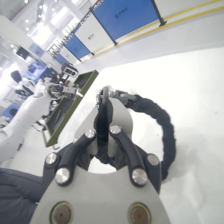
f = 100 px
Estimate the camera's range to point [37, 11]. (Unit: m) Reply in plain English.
The camera is separated from point [37, 11] by 5.04 m.
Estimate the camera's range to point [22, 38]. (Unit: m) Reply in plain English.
The camera is separated from point [22, 38] by 4.34 m.
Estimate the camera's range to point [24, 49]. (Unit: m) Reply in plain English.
The camera is separated from point [24, 49] by 4.55 m.
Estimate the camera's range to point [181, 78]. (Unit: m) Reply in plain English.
The camera is separated from point [181, 78] by 0.33 m.
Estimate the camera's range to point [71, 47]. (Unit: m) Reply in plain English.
The camera is separated from point [71, 47] by 3.94 m.
